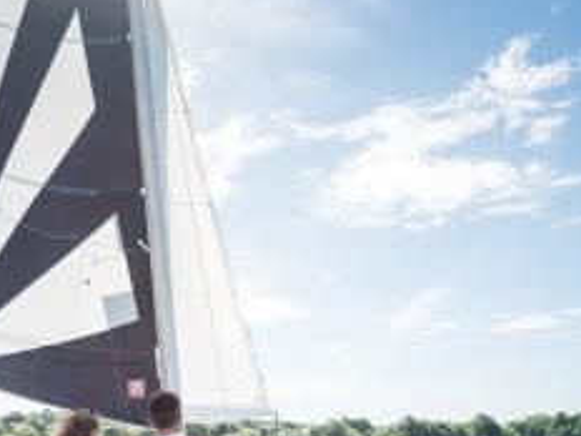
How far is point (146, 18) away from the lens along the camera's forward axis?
862 cm

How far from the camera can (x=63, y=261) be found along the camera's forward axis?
846 cm

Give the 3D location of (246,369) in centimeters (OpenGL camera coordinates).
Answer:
(-60, -190, -944)

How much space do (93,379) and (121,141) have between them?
2.81 meters

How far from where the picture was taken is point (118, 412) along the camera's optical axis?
860 cm

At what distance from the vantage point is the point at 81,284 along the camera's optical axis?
334 inches

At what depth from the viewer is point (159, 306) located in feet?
27.2

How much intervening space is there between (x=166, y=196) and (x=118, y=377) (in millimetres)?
2192

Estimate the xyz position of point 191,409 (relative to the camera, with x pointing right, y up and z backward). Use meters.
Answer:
(-1.21, -2.27, -8.82)

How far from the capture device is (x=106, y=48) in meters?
8.44

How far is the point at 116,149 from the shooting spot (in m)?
8.54

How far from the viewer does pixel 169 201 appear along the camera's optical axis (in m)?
9.25

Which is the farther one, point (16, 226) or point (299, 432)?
point (299, 432)

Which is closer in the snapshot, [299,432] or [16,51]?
[16,51]

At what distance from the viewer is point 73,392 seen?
28.1 ft

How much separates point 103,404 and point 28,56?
4.14m

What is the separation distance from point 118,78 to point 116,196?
1348mm

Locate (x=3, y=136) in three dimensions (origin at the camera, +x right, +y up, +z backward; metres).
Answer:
(-3.32, 0.94, -8.28)

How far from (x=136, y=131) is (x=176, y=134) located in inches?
43.5

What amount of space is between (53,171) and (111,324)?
6.26 ft
